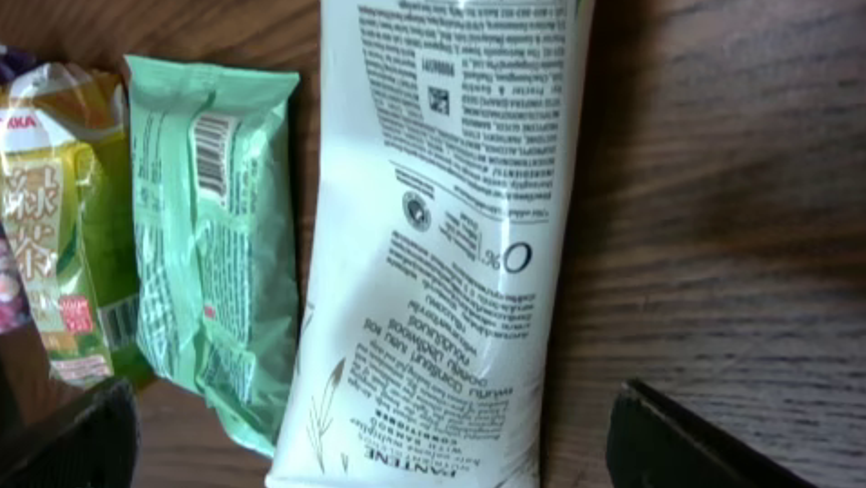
[request] Find the depth of the packet at pixel (207, 109). Give it in centimetres. Return JSON.
[reply] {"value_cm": 18.3}
[request] How long is the packet at pixel (207, 109) physically (centimetres)? Return JSON.
[reply] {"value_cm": 11.7}
